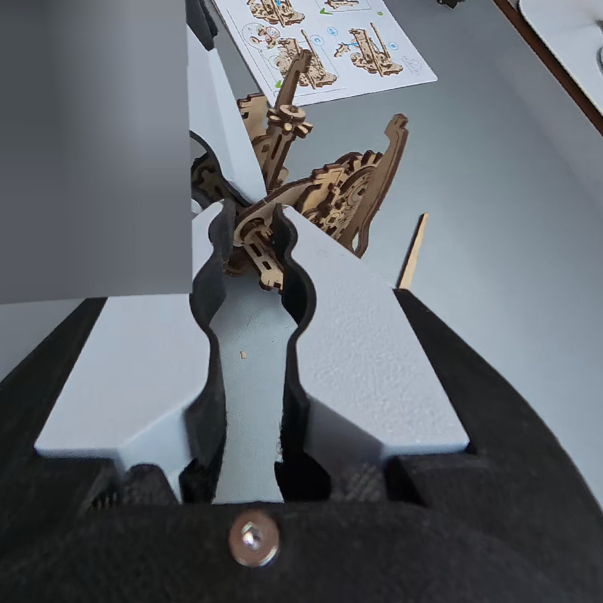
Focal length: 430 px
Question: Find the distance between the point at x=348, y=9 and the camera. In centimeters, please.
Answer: Approx. 29.0cm

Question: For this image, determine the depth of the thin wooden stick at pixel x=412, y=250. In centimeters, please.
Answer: Approx. 24.0cm

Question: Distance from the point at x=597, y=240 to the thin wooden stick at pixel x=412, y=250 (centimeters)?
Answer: Approx. 15.4cm

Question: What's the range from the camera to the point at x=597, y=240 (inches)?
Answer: Approx. 12.1in

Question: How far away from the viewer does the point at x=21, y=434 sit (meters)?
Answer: Approx. 0.065m

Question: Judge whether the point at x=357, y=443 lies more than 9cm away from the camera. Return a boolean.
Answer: False

